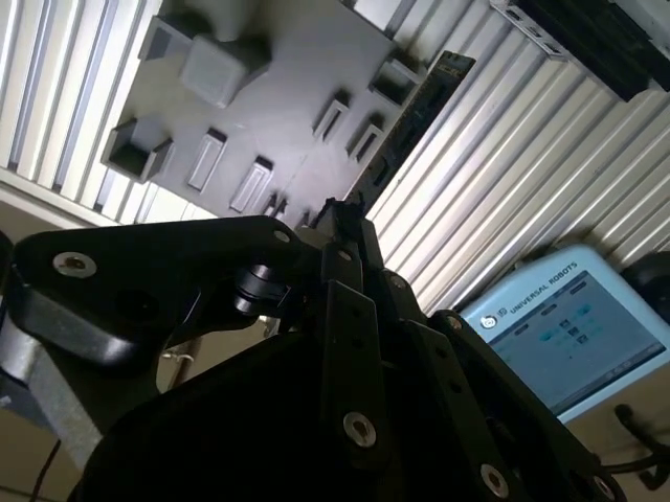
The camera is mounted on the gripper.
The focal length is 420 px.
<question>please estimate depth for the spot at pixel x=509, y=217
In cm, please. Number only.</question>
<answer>41.3</answer>
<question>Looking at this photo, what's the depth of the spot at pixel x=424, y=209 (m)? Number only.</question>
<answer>0.410</answer>
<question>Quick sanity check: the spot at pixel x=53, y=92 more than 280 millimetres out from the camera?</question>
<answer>yes</answer>
